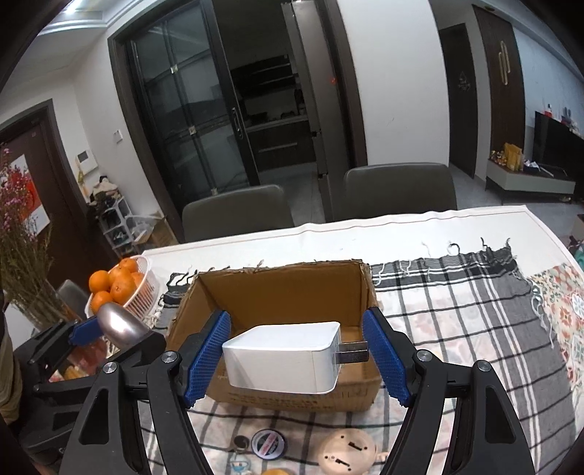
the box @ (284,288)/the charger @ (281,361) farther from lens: box
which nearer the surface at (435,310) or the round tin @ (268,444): round tin @ (268,444)
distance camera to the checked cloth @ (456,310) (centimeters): 31.3
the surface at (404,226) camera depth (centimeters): 52.4
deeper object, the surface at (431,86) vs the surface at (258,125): surface at (258,125)
